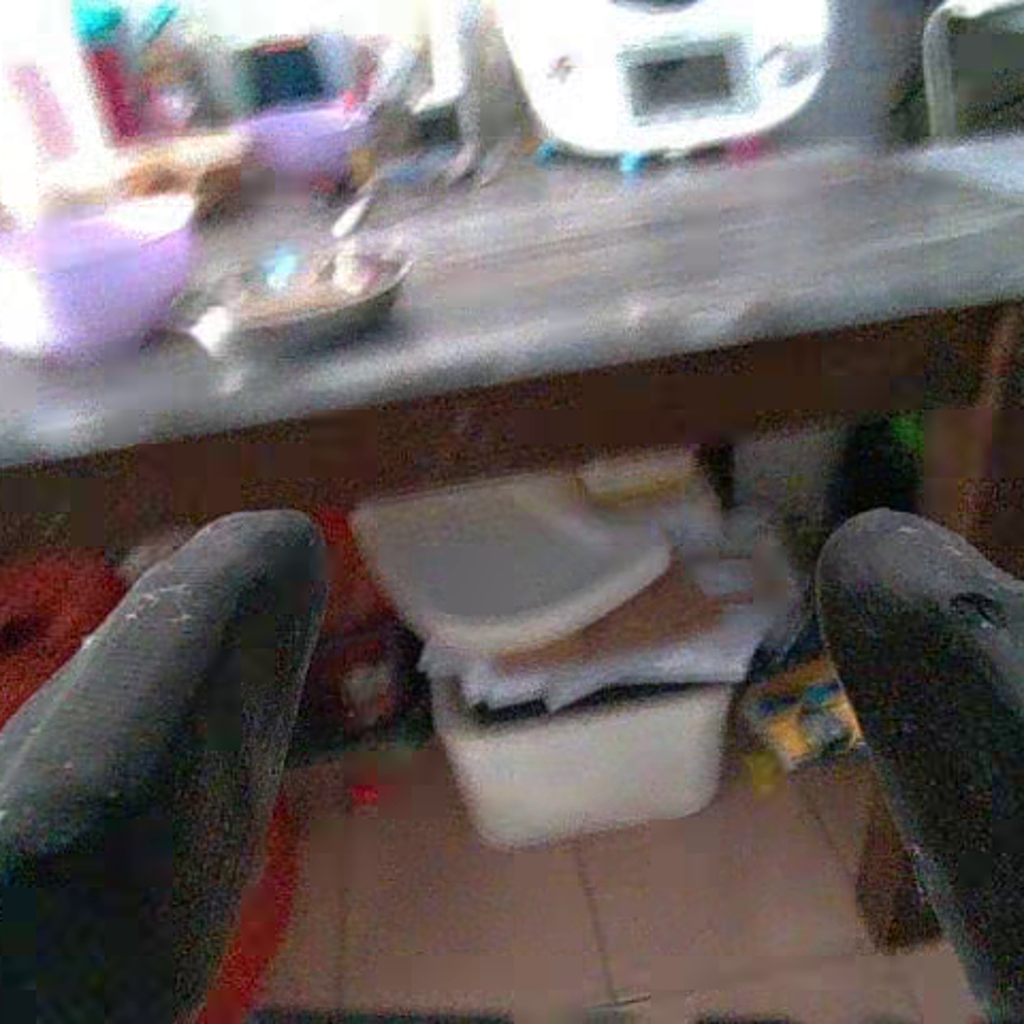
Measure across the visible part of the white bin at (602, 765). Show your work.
Real size ≈ 31.1 cm
Edges: (452, 763), (720, 767)
Apparent size = √((720 - 452)² + (767 - 763)²) = 268 px
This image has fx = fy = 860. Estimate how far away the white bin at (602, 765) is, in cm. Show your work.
Depth = focal length · real size / apparent size = 860 · 31.1 / 268 = 99.8 cm
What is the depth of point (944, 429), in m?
0.569
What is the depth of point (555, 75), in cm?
77.4
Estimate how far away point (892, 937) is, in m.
0.850
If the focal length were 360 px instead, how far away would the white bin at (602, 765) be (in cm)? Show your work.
Depth = focal length · real size / apparent size = 360 · 31.1 / 268 = 41.8 cm
